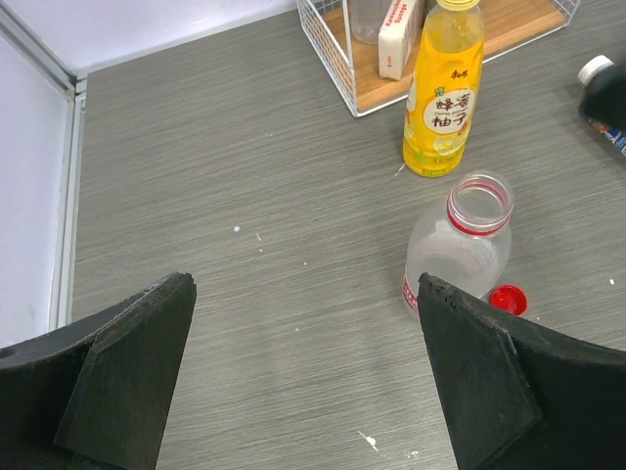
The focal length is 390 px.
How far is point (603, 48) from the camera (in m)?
0.468
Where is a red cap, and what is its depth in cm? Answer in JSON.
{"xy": [507, 298], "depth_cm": 37.3}
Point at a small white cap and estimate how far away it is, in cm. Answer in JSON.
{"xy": [599, 63], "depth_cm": 40.8}
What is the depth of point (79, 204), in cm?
51.8
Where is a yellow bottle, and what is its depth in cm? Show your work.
Position in the image: (446, 77)
Endpoints: (413, 79), (477, 93)
Size in pixels = √((477 - 413)² + (93 - 79)²) = 66 px
Actual size ≈ 5.7 cm
Distance = focal length · actual size / size in pixels = 390 · 5.7 / 66 = 33.7 cm
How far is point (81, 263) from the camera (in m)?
0.481
